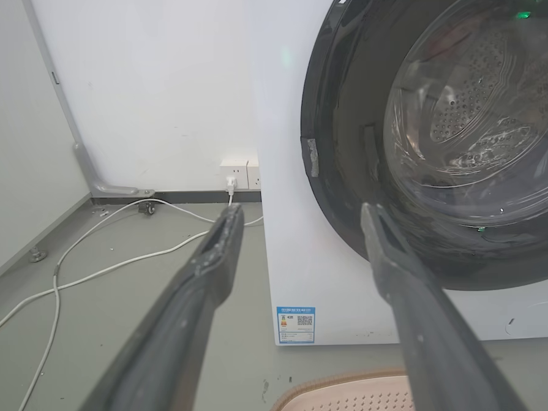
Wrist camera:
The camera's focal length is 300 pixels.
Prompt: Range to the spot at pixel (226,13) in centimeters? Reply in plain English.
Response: The spot at pixel (226,13) appears at a camera distance of 81 centimeters.

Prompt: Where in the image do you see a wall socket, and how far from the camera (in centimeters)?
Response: (237,172), 109 centimeters

